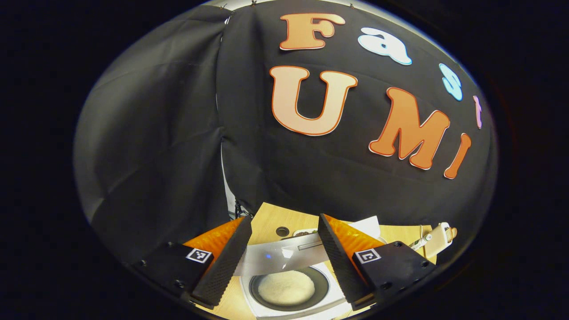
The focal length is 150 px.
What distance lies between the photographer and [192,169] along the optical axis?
1.747 feet

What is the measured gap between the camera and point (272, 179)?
2.315ft

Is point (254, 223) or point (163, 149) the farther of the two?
point (254, 223)

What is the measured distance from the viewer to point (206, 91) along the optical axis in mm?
462

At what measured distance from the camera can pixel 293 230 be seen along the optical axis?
51.3 centimetres

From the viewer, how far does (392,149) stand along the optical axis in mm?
412

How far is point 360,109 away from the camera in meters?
0.394

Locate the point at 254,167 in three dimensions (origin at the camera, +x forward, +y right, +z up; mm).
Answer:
(713, -162, -37)

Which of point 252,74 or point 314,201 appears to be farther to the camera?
point 314,201

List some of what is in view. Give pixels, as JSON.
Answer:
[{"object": "rice cooker", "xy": [290, 284]}]

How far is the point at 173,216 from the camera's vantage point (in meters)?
0.437

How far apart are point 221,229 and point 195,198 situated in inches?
24.63

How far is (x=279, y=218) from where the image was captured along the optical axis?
1.862 feet

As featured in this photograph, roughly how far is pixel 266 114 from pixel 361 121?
1.152 feet

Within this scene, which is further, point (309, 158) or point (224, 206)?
point (224, 206)

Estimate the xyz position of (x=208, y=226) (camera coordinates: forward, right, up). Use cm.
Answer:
(73.0, -49.7, -47.2)

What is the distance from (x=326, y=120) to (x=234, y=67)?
44.2 centimetres

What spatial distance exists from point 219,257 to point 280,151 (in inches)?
21.32
